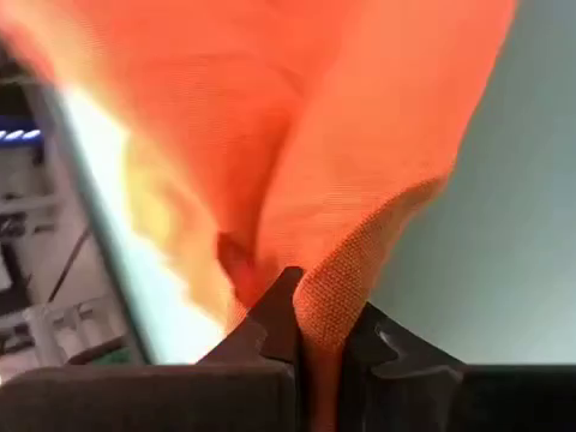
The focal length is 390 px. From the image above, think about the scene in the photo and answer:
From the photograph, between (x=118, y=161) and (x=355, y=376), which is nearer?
(x=355, y=376)

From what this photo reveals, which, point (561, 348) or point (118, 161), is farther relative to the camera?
point (118, 161)

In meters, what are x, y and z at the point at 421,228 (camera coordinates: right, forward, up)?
(0.066, 0.196, -0.006)

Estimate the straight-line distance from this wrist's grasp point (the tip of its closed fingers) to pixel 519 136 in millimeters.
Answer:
115

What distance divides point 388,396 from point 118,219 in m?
0.449

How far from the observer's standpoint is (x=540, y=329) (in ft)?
0.544

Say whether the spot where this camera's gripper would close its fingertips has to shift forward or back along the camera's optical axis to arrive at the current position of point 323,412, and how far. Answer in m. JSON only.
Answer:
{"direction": "back", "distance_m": 0.034}

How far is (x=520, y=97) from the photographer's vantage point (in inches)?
6.23

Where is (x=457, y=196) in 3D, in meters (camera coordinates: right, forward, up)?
(0.078, 0.182, 0.009)

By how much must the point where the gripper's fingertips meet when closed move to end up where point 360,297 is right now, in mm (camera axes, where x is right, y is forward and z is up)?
(10, -29, 3)

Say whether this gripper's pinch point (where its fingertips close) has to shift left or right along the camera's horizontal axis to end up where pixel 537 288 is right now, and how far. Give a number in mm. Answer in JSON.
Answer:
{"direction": "right", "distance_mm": 99}

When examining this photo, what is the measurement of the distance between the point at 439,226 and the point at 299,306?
13.2 cm

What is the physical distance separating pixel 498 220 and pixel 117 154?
377 millimetres

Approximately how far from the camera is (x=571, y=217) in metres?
0.153

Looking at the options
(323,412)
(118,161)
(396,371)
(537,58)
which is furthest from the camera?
(118,161)

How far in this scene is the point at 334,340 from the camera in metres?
0.072

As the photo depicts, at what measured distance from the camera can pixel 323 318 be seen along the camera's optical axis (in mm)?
76

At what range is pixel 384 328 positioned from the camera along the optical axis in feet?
0.232

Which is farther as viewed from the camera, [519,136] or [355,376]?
[519,136]

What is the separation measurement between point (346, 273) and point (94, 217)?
0.504 metres

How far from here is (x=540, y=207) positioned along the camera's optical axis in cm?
16.0

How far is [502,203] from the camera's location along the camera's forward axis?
0.557ft

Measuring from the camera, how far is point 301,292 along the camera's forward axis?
81 mm

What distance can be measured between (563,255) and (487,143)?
53mm

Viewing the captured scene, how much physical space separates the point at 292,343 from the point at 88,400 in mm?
36

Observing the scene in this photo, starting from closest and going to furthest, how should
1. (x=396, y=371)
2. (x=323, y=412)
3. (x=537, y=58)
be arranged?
1. (x=396, y=371)
2. (x=323, y=412)
3. (x=537, y=58)

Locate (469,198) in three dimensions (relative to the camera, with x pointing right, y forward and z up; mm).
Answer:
(81, 178, 8)
